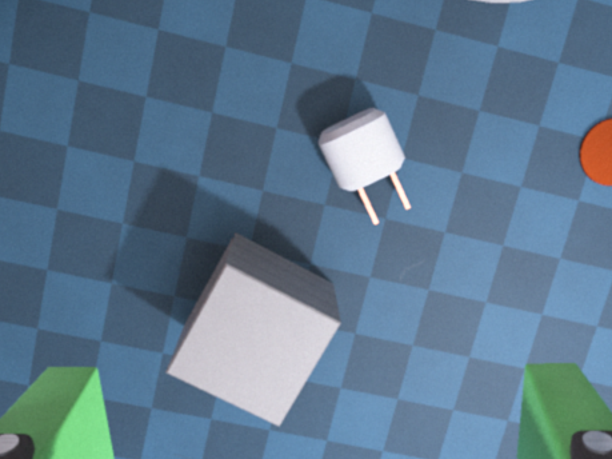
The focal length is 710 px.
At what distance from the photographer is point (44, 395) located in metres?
0.126

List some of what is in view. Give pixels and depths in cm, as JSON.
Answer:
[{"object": "cube", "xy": [256, 331], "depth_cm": 23.5}, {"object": "plug", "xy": [363, 152], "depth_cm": 24.3}]

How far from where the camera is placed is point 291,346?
9.31 inches

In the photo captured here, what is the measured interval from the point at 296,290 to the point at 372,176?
0.154 feet

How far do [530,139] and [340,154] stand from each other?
0.076 m

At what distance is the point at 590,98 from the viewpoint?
262 millimetres

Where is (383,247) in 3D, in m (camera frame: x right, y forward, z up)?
(0.030, 0.274, -0.007)

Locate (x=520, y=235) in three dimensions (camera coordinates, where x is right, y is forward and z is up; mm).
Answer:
(84, 274, -2)

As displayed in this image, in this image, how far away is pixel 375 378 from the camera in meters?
0.286

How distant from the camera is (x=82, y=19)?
0.252 meters

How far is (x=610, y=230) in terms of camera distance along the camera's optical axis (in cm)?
27.4

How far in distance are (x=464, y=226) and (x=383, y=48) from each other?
7.4 centimetres

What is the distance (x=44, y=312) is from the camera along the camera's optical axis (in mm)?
277

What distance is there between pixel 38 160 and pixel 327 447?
159 mm

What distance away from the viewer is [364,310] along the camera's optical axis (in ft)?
0.916
